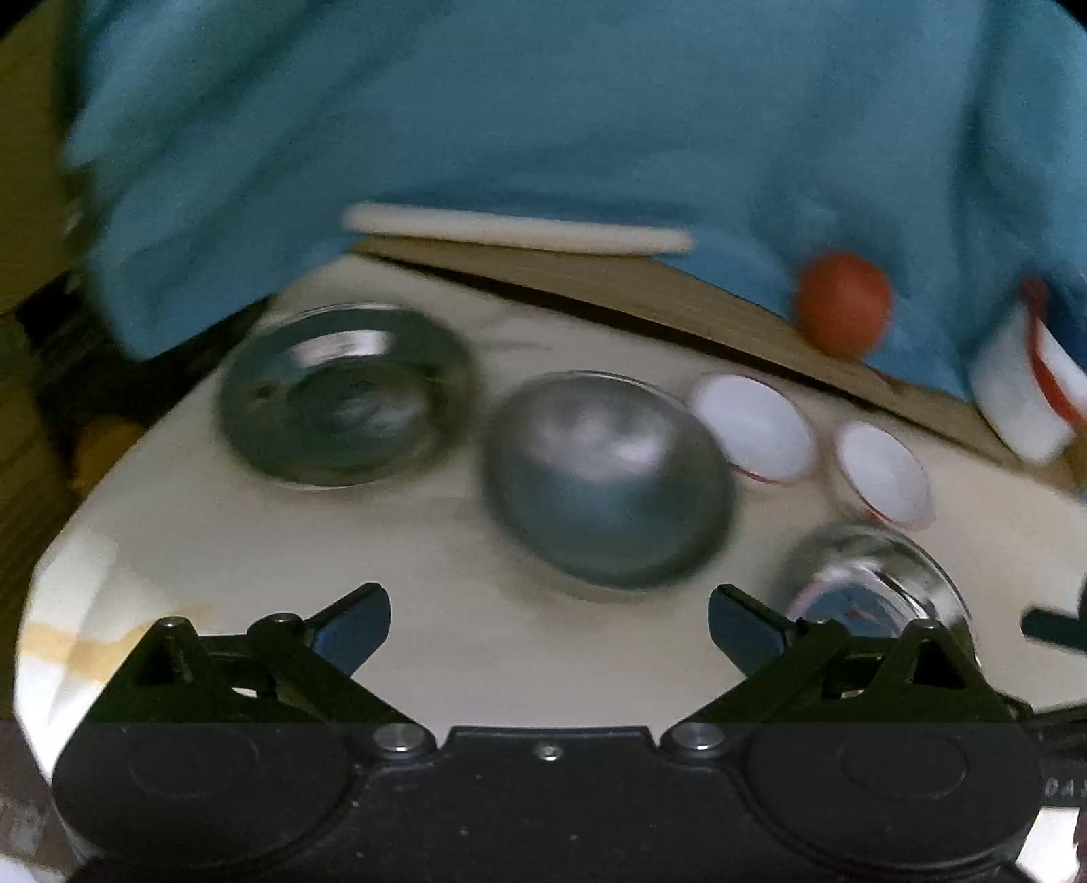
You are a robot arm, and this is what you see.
The overturned steel bowl: how wide?
A) 18.7 centimeters
B) 29.8 centimeters
C) 11.8 centimeters
D) 47.4 centimeters
C

How far is the overturned steel bowl @ (x=609, y=479) away from the cream-covered table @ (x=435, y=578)?
A) 31.6 centimeters
B) 9.6 centimeters
C) 21.2 centimeters
D) 14.3 centimeters
B

Is the cream-covered table or is the steel plate the farther one from the camera?
A) the cream-covered table
B) the steel plate
B

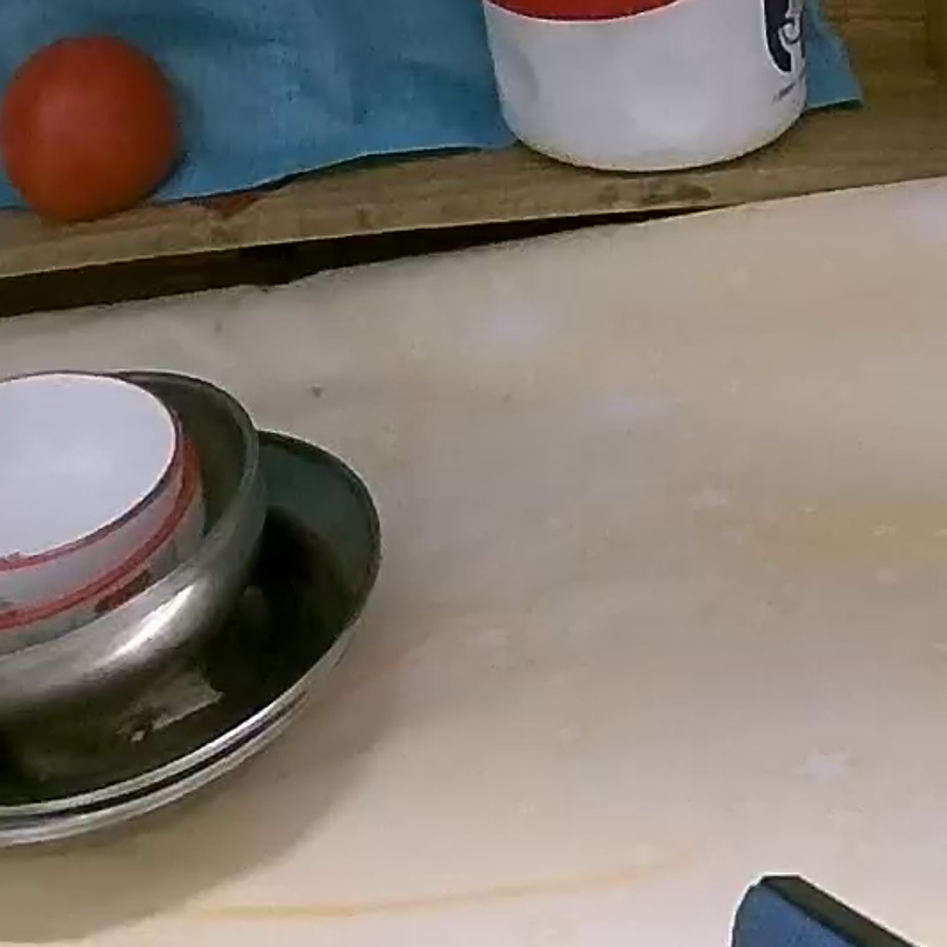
The red ball: how wide?
A) 23.2 centimeters
B) 7.0 centimeters
C) 3.8 centimeters
D) 12.7 centimeters
B

How far is the steel bowl @ (x=156, y=642) away from the red ball @ (x=89, y=128)?
A) 47.4 centimeters
B) 95.3 centimeters
C) 23.6 centimeters
D) 11.7 centimeters
C

Is the table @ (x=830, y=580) or is the red ball the farther one from the camera?
A) the red ball
B) the table
A

